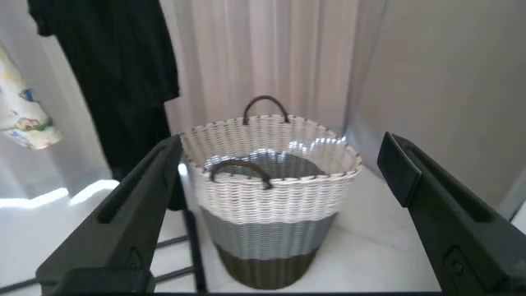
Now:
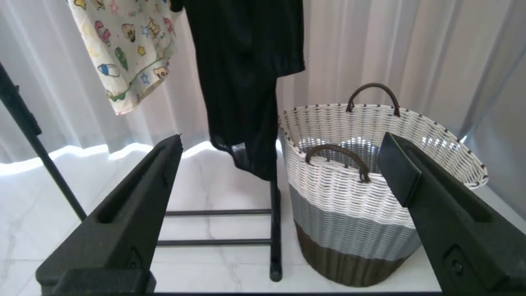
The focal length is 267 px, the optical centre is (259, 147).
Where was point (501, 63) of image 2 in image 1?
[358, 69]
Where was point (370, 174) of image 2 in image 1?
[271, 180]
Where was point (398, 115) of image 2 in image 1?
[288, 122]
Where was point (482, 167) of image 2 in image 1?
[356, 156]
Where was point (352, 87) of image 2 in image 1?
[246, 100]
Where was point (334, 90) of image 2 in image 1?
[231, 105]
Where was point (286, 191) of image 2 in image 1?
[198, 214]
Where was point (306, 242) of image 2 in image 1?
[228, 259]
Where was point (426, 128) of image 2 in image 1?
[313, 130]
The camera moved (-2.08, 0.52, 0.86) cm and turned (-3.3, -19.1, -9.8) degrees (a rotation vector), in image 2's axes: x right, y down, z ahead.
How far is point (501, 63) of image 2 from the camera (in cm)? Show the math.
In image 1: (358, 69)
Lens distortion: too large to triangulate
Depth by eye ~ 112.1 cm
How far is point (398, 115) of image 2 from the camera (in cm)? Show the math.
In image 1: (288, 122)
Lens distortion: small
Corrected for the turn = (288, 122) rotated by (3.3, 19.1, 9.8) degrees = (391, 117)
Parallax in x = 391 - 398 = -7 px, too small to triangulate
Depth by eye ~ 76.3 cm
